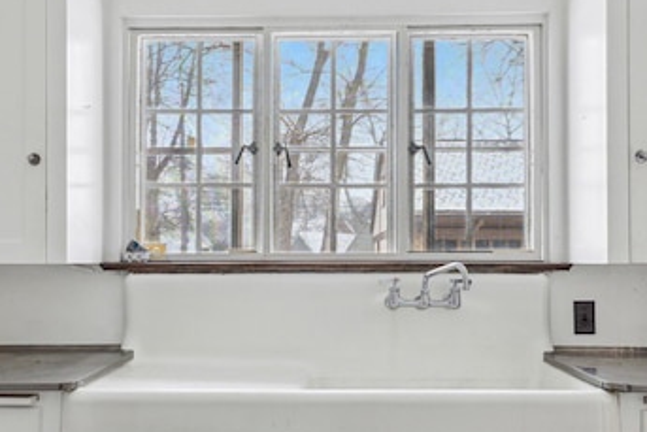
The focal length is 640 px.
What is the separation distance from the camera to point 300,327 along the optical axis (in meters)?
2.10

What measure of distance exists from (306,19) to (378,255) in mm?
855

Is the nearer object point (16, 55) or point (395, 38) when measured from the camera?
point (16, 55)

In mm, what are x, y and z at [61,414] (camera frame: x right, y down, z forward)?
(-657, 497, 1565)

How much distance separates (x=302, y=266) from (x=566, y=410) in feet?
3.03

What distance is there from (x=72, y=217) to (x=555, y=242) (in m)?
1.57

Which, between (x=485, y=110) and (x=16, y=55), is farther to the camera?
(x=485, y=110)

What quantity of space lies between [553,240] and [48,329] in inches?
68.8

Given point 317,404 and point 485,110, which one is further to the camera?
point 485,110

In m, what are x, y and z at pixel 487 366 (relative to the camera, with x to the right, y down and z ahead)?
(0.54, 0.50, 2.07)

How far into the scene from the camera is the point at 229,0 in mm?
2256

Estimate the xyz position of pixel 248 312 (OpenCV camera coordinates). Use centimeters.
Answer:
(-25, 32, 211)

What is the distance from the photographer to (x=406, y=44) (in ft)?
7.50

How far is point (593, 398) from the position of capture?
5.12ft

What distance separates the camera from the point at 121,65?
89.0 inches

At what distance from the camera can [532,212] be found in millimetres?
2250

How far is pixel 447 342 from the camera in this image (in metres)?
2.09

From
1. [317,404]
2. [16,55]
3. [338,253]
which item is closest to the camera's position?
[317,404]

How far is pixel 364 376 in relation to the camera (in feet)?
6.82

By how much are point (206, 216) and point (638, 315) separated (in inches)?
59.5

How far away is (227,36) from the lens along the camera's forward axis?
7.60 feet

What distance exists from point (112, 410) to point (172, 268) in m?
0.63

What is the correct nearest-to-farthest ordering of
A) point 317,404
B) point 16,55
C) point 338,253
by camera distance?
1. point 317,404
2. point 16,55
3. point 338,253
